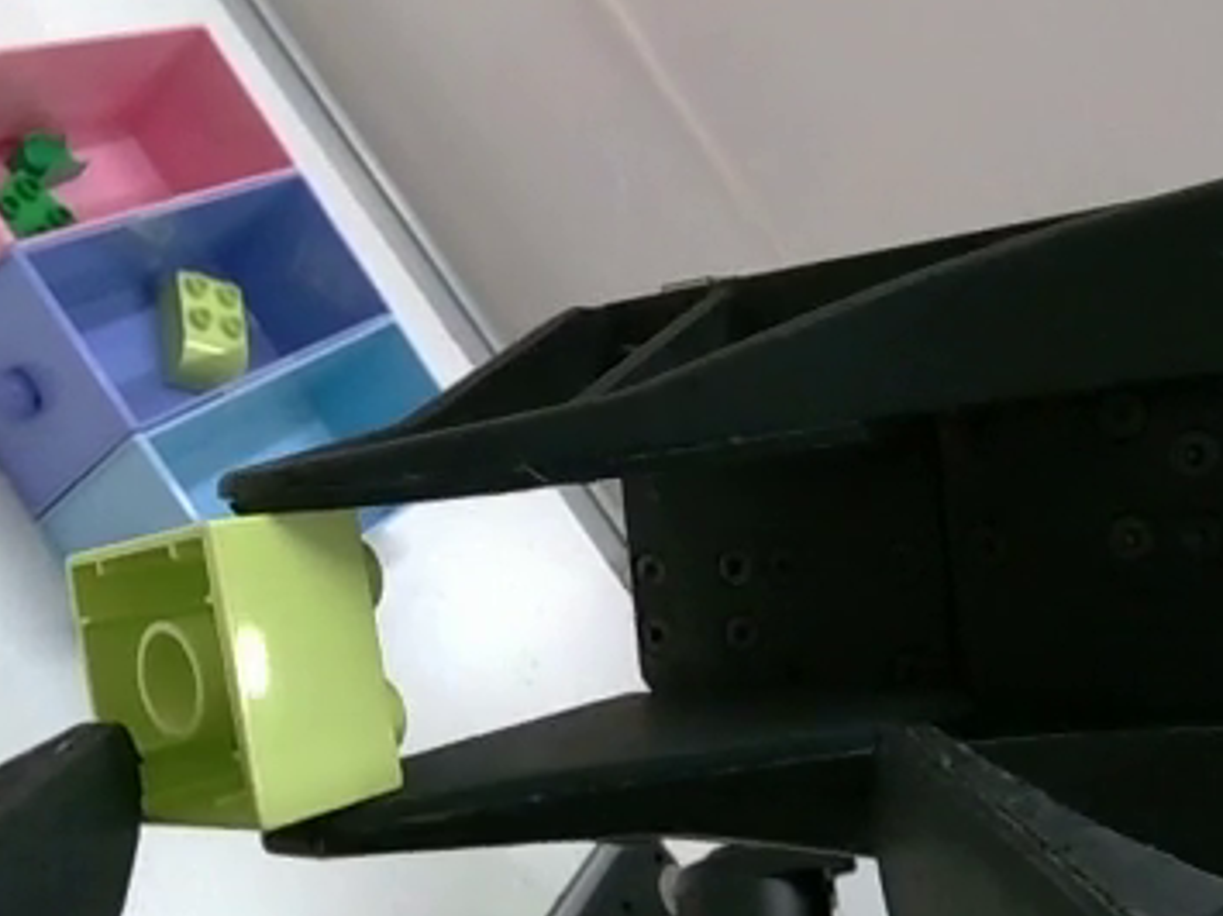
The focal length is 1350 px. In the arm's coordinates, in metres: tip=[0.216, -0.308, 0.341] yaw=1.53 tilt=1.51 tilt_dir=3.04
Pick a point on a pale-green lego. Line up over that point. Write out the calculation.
Pale-green lego: pixel (232, 642)
Where the gripper would land: (490, 758)
Error right in the image ~ -0.031 m
Error up in the image ~ 0.004 m
Image right, in the arm's axes = (cos(yaw), sin(yaw)) = (cos(1.53), sin(1.53)) = (0.041, 0.999)
Image up, in the arm's axes = (-sin(yaw), cos(yaw)) = (-0.999, 0.041)
Move = error right * image right + error up * image up = -0.031 * (0.041, 0.999) + 0.004 * (-0.999, 0.041) = (-0.005, -0.031) m
Target = tip + move = (0.216, -0.308) + (-0.005, -0.031) = (0.211, -0.339) m
Distance to move = sqrt((-0.005)**2 + (-0.031)**2) = 0.031 m
Already lined up (within 0.02 m)? 0.031 >= 0.02, so no
